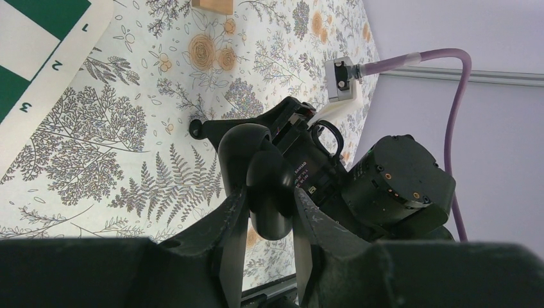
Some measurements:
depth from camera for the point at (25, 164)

The depth is 204 millimeters.

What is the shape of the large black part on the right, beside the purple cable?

Roughly cylindrical.

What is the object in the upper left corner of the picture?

It is part of a green and white checkered board with numbers along its edge.

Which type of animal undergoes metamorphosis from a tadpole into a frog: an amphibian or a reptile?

An amphibian.

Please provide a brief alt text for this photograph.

A dark gripper is positioned over black equipment on a surface with a botanical pattern.

